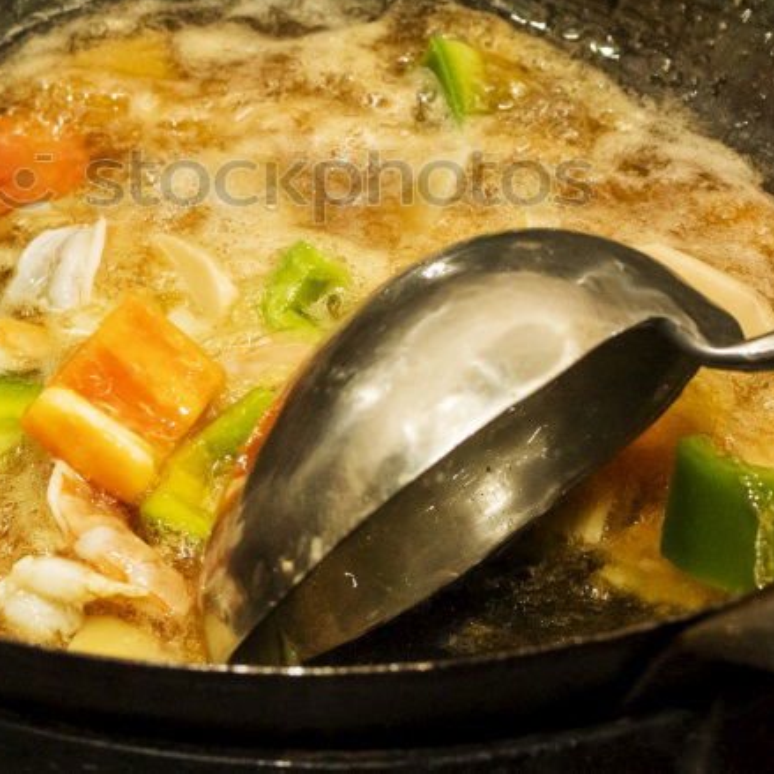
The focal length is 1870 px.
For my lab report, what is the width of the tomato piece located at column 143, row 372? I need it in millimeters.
30 mm

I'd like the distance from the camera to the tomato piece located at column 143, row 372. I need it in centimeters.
39.2 cm

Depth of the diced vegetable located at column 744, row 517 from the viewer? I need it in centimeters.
36.3 cm

